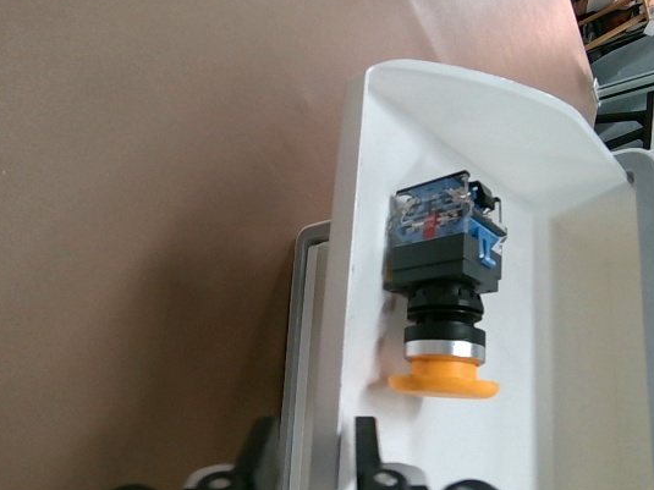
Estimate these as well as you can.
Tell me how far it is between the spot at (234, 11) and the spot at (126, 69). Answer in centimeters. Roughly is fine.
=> approx 13 cm
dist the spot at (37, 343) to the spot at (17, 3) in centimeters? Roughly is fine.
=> Approximately 21 cm.
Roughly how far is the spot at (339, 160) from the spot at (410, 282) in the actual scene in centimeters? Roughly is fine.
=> Looks like 6 cm.
